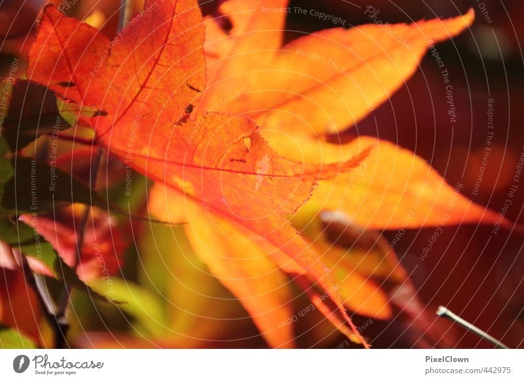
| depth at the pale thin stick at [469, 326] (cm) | 15 |
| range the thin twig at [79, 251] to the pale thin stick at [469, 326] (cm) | 7 |
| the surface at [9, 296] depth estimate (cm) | 14 |
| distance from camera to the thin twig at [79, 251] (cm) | 15 |
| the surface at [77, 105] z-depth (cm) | 15 |
